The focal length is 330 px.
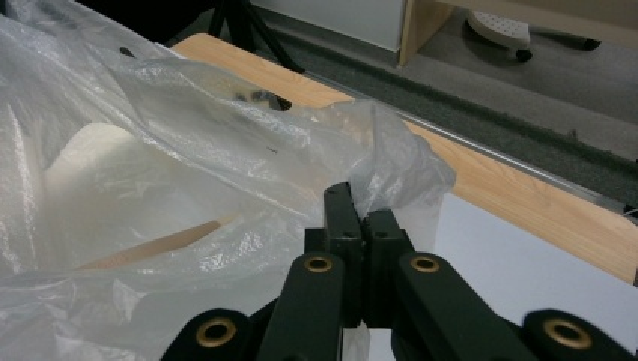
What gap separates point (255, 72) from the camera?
23.00 inches

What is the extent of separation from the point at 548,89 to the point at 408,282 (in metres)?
1.661

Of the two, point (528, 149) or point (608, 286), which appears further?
point (528, 149)

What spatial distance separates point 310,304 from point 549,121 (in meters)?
1.521

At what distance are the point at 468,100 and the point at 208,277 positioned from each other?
137.8cm

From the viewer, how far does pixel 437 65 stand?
151.9 cm

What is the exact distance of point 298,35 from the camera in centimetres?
177.7

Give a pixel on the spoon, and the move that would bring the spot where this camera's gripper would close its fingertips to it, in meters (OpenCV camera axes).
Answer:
(166,244), offset (-0.139, 0.048, 0.167)

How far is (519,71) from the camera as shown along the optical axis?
4.744ft

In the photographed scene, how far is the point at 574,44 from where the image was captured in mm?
1534

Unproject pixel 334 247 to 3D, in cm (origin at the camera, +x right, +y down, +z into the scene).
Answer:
(0.4, 1.6, 8.0)

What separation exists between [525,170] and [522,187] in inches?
33.83

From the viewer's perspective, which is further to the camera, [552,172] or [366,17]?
[366,17]

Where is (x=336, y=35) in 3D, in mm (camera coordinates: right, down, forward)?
(89, -727, 1636)

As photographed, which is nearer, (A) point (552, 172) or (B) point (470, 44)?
(A) point (552, 172)

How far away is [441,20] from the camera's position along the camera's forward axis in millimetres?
1670

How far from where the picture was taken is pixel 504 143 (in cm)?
121.0

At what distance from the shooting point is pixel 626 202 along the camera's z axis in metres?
1.026

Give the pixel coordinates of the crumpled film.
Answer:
(358,200)
